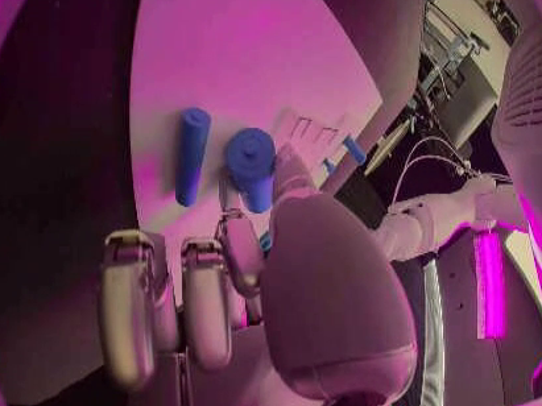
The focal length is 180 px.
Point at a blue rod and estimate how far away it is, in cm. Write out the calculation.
Location: (190, 156)
Opposite edges: (183, 206), (197, 108)
Apparent size = sqrt((197 - 183)^2 + (206 - 108)^2) = 99 px
Actual size ≈ 4.8 cm
Depth = focal length * actual size / apparent size = 180 * 4.8 / 99 = 8.7 cm
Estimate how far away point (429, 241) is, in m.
0.32
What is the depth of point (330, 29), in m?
0.09
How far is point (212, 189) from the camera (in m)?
0.14
